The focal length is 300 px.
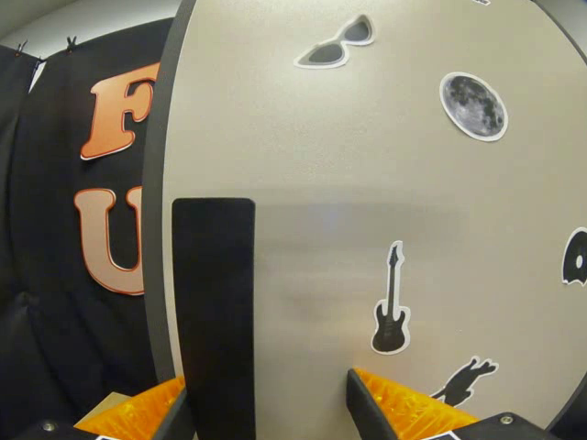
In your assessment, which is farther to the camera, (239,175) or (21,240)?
(21,240)

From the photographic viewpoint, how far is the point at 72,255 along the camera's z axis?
2.121ft

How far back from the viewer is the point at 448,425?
7.1cm

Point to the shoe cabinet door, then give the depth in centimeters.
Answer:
(412, 213), 13.3 centimeters

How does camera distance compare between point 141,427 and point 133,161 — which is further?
point 133,161

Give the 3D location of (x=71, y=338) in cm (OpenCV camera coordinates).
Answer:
(-64.7, 37.8, 63.0)

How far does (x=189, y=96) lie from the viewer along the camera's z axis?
0.13m

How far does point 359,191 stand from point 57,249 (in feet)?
2.81

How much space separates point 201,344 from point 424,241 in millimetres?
112

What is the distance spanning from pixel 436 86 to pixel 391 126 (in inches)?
1.69

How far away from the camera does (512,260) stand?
13.3cm

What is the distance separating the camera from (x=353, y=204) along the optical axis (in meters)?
0.13

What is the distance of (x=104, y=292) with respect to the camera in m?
0.64

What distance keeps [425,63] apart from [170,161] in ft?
0.48

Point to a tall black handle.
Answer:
(216,323)

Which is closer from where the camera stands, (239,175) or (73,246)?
(239,175)

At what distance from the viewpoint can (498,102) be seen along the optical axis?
0.430 ft

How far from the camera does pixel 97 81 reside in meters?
0.68

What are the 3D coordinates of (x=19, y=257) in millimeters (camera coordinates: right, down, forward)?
(-808, 95, 608)
